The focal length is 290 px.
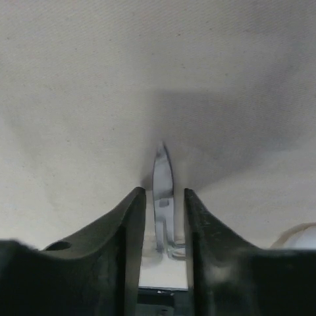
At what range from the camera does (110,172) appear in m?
0.144

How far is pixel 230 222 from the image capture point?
170 mm

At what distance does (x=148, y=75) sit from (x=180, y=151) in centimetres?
4.0

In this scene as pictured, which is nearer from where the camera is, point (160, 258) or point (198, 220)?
point (198, 220)

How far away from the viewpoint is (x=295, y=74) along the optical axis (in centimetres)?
9.5

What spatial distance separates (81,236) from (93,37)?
6.3 cm

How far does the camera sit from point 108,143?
129 millimetres

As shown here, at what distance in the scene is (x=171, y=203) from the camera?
0.156 meters

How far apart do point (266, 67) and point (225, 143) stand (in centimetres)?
3.8

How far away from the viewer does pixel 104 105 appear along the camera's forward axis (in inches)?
4.48

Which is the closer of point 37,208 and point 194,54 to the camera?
point 194,54

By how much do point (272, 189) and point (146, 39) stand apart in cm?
9.7

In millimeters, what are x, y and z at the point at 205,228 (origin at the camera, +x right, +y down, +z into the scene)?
(15, 22, 90)

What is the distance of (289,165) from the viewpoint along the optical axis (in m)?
0.128

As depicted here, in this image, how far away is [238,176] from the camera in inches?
5.41

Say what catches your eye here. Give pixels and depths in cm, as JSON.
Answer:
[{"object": "clamp", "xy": [162, 178], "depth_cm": 14.2}]

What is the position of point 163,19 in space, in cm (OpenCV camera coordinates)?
(0.2, -4.2, 8.7)

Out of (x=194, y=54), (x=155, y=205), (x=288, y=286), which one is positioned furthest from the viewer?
(x=155, y=205)
